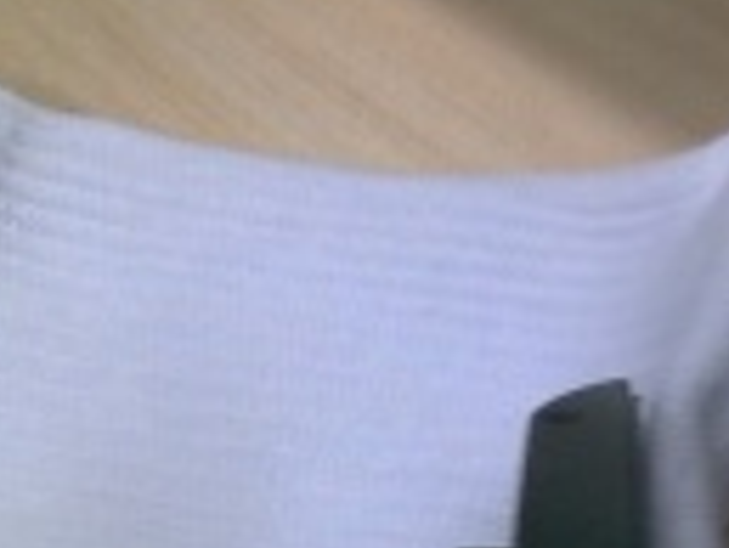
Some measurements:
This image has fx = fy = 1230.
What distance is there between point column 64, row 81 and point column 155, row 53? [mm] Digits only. 12
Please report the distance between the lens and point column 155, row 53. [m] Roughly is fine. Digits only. 0.18
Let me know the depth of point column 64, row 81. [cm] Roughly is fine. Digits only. 18
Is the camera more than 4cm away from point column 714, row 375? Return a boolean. true
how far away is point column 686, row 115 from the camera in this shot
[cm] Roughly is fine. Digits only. 15
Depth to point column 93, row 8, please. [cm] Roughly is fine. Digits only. 19
